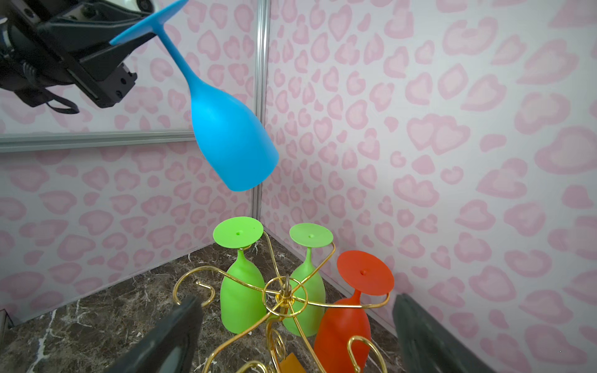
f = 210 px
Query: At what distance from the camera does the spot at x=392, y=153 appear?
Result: 53.0 cm
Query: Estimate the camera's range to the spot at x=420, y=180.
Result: 49.7 cm
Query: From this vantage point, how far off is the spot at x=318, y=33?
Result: 61.2 cm
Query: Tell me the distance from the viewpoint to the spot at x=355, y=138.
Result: 59.3 cm
